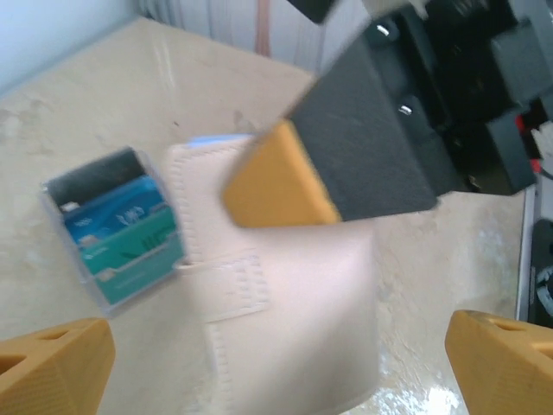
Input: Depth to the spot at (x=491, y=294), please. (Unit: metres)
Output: It's roughly 0.339 meters from the lens.
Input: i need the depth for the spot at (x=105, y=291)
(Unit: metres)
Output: It's about 0.298 meters away.
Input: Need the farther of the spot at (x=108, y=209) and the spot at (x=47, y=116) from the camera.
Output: The spot at (x=47, y=116).
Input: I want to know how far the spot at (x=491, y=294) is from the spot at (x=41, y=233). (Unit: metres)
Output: Roughly 0.472 meters in a straight line.
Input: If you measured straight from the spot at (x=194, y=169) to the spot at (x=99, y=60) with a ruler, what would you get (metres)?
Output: My estimate is 0.553 meters.
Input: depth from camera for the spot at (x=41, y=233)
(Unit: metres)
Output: Estimated at 0.355 meters.
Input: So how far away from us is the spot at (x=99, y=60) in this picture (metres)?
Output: Somewhere near 0.555 meters.
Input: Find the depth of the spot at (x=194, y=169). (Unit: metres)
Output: The depth is 0.122 meters.
